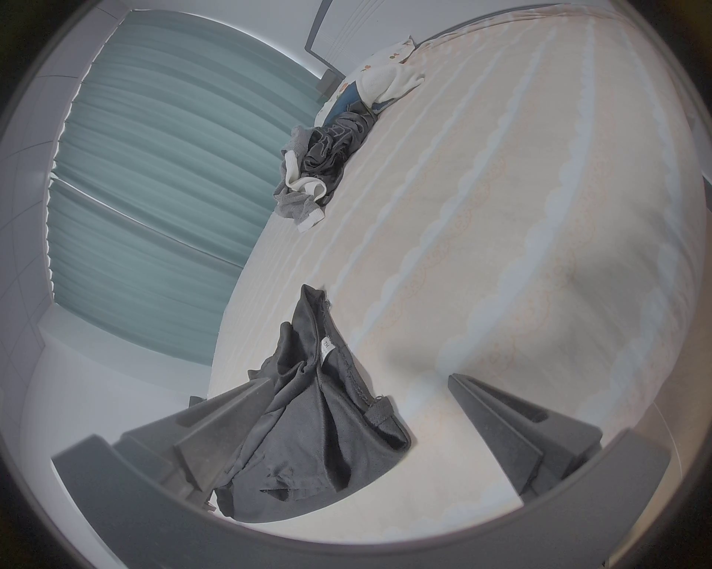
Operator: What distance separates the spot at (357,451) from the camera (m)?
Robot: about 0.110 metres
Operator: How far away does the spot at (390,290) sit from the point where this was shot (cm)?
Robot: about 16.0 centimetres
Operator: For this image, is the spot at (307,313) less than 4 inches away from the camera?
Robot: no
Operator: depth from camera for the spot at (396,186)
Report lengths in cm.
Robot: about 21.0 centimetres
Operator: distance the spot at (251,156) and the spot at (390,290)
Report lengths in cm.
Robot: about 164.3 centimetres
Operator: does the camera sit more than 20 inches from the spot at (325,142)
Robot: no
